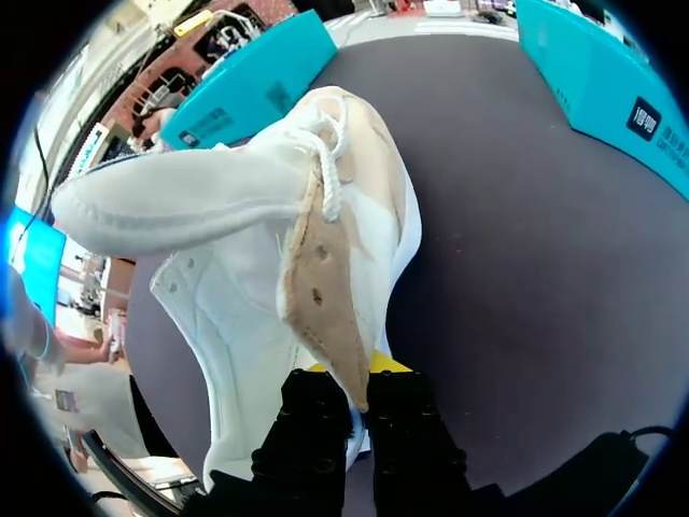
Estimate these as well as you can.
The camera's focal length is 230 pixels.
1. please estimate depth for point (451, 94)
In inches, please.
Approx. 8.0 in
2. Under 30 in from the camera, point (210, 125)?
Yes
3. Which object has the greater depth, point (405, 125) or point (430, 225)?
Point (405, 125)
4. What distance is point (412, 353) from the camera at? In inches, please.
Approx. 5.9 in
5. distance from point (436, 297) to point (412, 353)? In inches, please.
Approx. 1.7 in
6. Find the depth of point (391, 322). In inches, please.
Approx. 6.3 in
7. what depth is point (436, 297) at
In inches, please.
Approx. 6.1 in
8. Quick check: how far is point (405, 125) from point (430, 225)? In inches, please.
Approx. 5.0 in
